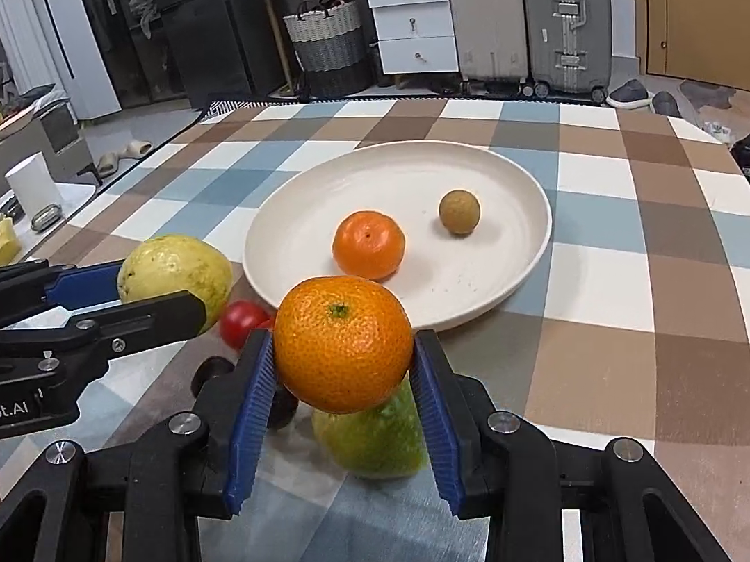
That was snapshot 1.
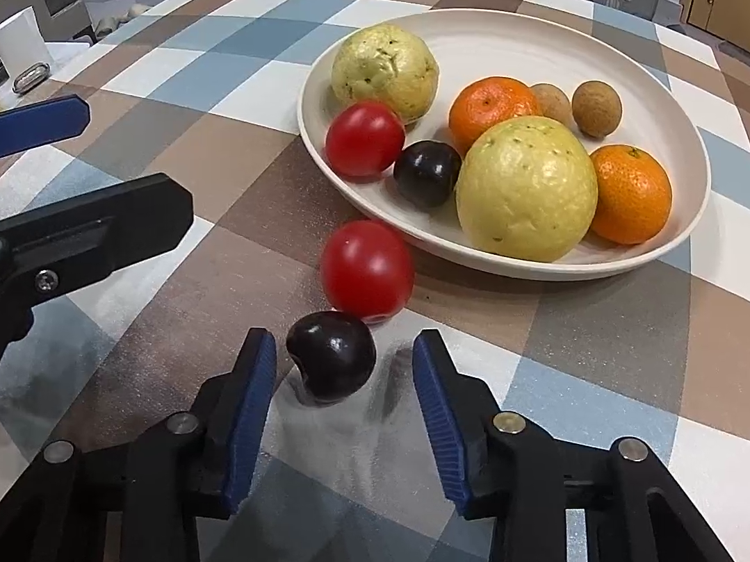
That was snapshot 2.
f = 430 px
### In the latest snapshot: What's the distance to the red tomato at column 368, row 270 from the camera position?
The red tomato at column 368, row 270 sits about 12.2 cm away.

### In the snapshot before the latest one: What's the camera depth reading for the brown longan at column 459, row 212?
The brown longan at column 459, row 212 sits about 25.9 cm away.

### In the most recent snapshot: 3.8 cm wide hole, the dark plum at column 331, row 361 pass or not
yep

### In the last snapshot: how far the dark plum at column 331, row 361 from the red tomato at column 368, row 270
About 2.8 cm apart.

